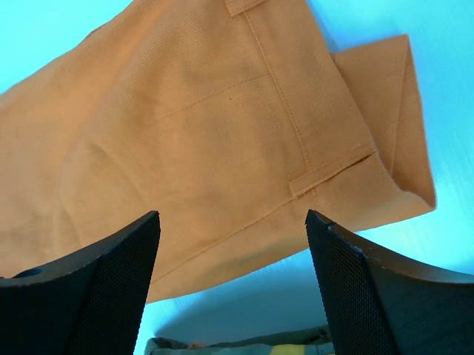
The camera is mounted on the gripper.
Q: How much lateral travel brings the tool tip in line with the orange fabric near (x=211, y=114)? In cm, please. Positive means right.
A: -1.6
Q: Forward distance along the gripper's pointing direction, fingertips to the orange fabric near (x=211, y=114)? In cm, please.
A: 10.5
